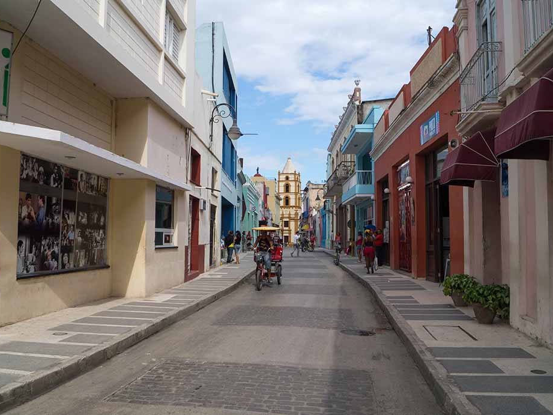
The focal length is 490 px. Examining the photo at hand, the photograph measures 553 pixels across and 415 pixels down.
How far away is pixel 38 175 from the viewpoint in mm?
8515

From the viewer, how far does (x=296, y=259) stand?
32539 mm

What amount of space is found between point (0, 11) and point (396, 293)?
33.0ft

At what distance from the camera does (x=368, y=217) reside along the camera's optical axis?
29007mm

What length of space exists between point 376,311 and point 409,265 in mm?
6971

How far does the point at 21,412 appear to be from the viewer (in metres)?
4.47

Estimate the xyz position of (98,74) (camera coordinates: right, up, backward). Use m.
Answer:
(-3.67, 2.75, -10.00)

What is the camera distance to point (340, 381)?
18.0 ft

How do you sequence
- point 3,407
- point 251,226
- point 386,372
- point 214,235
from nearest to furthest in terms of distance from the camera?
point 3,407 → point 386,372 → point 214,235 → point 251,226

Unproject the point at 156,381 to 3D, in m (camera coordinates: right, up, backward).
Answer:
(-1.35, -1.95, -5.46)

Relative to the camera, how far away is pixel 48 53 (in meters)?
8.70

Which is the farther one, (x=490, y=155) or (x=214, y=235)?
(x=214, y=235)

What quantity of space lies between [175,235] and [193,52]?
5.83 meters

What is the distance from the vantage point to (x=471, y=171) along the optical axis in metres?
8.55

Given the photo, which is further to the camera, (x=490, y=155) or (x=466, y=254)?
(x=466, y=254)

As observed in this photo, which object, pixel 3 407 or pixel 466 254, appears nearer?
pixel 3 407

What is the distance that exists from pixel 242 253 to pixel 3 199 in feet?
97.1

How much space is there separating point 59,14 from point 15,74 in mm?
1255

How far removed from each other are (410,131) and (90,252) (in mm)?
11265

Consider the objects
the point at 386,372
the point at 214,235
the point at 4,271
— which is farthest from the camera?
the point at 214,235

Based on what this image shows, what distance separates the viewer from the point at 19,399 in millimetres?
4698

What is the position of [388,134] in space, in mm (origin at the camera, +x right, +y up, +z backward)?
(4513, 2962, -19874)

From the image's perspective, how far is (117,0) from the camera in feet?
31.9
